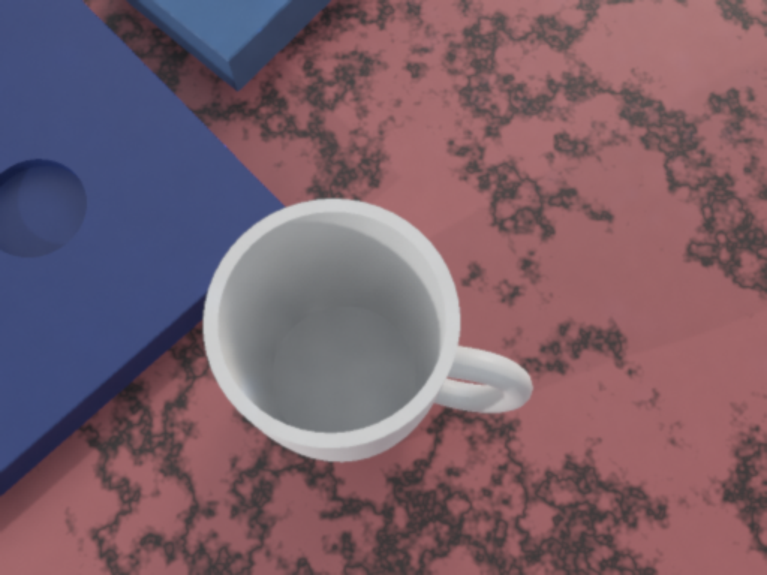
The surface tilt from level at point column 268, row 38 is 90°.
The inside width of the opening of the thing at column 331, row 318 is 7 cm.
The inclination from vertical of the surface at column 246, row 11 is 90°.
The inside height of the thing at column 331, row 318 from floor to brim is 10 cm.
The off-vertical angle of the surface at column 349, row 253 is 2°.
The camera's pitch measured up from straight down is 16°.
